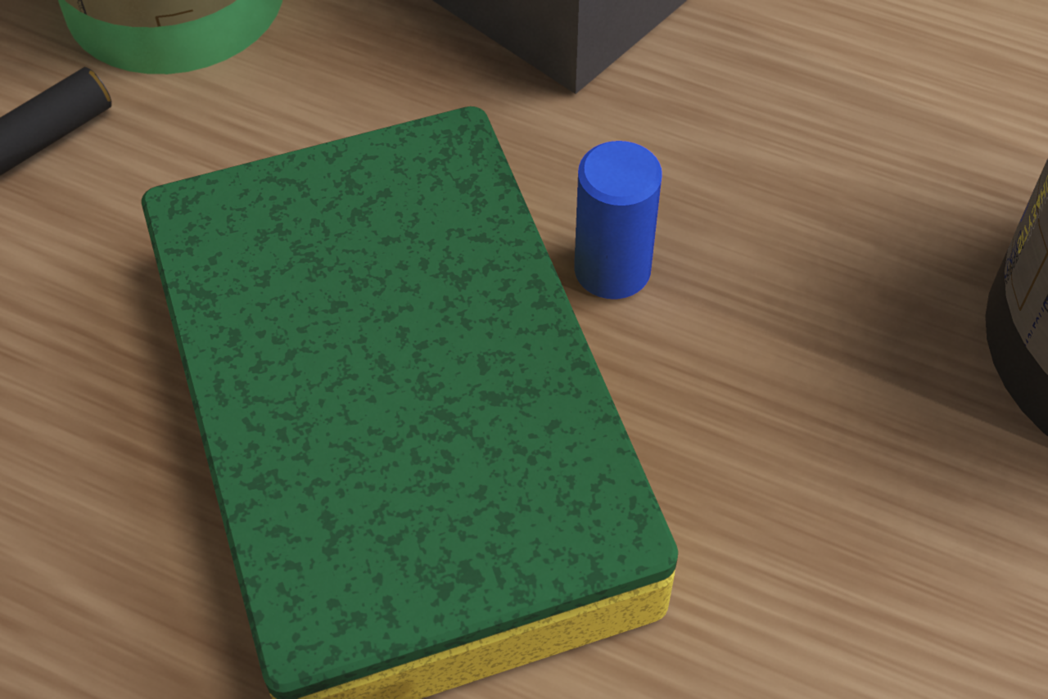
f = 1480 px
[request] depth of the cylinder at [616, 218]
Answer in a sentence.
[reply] Seen from the camera, the cylinder at [616, 218] lies at a depth of 11.1 in.
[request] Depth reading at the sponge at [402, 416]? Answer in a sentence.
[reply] Measured from the camera, the sponge at [402, 416] is 10.3 in away.
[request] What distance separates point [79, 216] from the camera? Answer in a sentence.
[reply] From the look of it, point [79, 216] is 12.6 in from the camera.
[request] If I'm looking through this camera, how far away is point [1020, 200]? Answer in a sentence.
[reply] The picture puts point [1020, 200] at a depth of 12.6 in.
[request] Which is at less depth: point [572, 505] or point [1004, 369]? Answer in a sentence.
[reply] Between point [572, 505] and point [1004, 369], the one closer to the camera is point [572, 505].
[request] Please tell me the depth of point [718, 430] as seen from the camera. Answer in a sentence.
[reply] Point [718, 430] sits 11.4 in from the camera.
